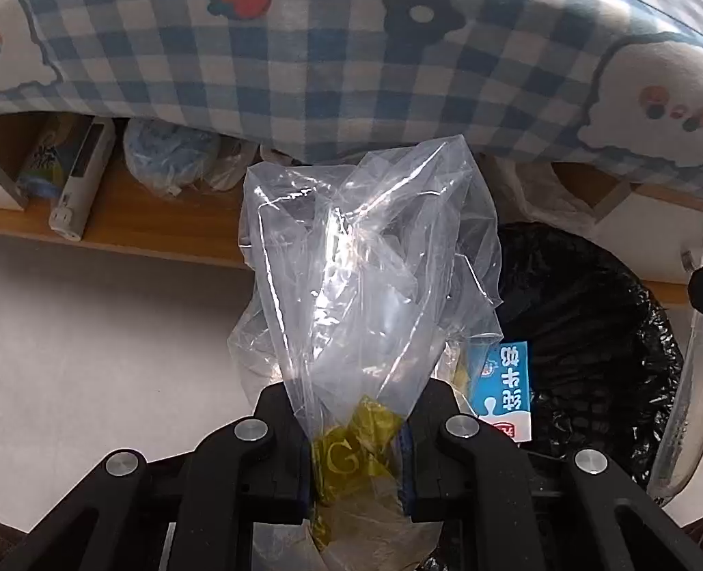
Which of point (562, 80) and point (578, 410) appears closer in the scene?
point (562, 80)

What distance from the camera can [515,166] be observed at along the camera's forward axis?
11.75 inches

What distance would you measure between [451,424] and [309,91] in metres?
0.134

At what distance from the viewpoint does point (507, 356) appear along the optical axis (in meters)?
0.416

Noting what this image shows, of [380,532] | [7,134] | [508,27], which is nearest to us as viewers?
[380,532]

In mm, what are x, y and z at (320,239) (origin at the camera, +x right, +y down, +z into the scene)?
(-7, -10, 94)

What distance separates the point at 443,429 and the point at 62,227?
15.72 inches

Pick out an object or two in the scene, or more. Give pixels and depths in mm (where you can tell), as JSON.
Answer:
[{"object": "clear plastic bag", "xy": [357, 280]}, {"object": "bin", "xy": [583, 320], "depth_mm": 351}, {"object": "shelf", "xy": [118, 226], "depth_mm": 372}]

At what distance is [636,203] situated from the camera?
26.9 centimetres

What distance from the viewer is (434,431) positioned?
0.266ft

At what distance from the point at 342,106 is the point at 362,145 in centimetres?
2.6

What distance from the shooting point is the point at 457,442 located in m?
0.074

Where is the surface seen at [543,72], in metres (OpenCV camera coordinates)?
(0.076, -0.082, 0.137)

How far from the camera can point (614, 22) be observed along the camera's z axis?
0.358 ft

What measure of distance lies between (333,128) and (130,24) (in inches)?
3.87

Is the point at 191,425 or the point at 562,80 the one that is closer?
the point at 562,80

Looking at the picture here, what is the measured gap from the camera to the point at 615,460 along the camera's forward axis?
11.58 inches

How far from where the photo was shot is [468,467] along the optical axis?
0.235 feet
